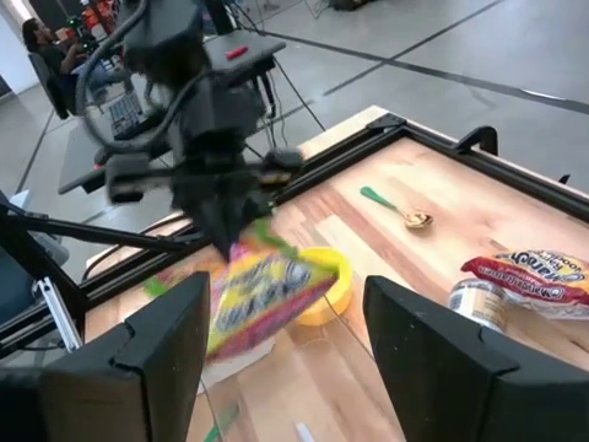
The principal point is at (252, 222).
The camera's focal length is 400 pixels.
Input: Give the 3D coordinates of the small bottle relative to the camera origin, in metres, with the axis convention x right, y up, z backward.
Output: (0.239, -0.084, -0.420)
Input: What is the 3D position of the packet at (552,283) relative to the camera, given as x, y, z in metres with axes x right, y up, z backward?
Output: (0.301, -0.060, -0.394)
